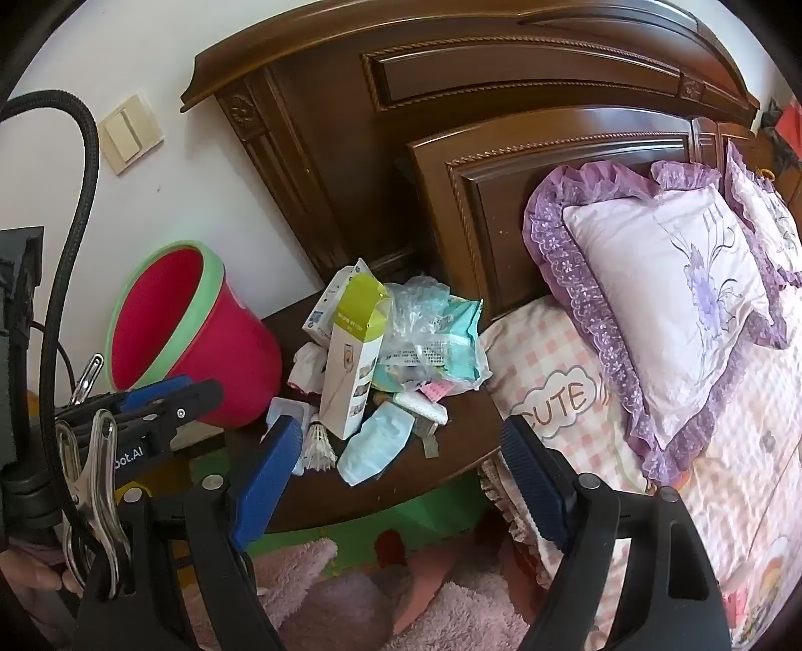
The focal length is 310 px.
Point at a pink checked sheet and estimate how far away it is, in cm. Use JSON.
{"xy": [552, 371], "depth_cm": 40.4}
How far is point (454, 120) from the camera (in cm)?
36.8
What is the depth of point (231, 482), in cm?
7.5
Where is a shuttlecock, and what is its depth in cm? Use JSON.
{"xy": [319, 446], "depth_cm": 40.2}
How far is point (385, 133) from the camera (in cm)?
35.1
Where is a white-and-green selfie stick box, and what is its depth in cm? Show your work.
Location: (351, 371)
Edge pixels: (329, 344), (377, 356)
Apparent span = √((377 - 329)² + (356 - 344)²) = 49 px
True span ≈ 6.3 cm
Distance = focal length × true span / apparent span = 310 × 6.3 / 49 = 39.9 cm
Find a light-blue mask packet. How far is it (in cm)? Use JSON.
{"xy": [376, 446], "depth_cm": 40.6}
